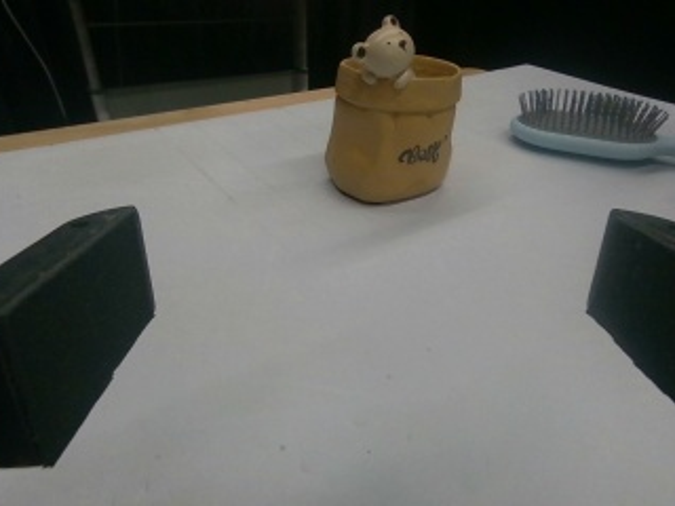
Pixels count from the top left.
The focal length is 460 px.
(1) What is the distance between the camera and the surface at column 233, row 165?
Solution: 33.9 cm.
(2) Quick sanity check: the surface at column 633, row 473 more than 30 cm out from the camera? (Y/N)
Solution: N.
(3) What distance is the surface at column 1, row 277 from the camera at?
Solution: 6.4 cm.
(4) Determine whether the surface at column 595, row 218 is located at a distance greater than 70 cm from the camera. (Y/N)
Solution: N.
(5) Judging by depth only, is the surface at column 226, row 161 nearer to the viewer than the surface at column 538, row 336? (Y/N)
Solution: N.
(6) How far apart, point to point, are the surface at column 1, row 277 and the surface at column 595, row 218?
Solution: 31.2 cm.
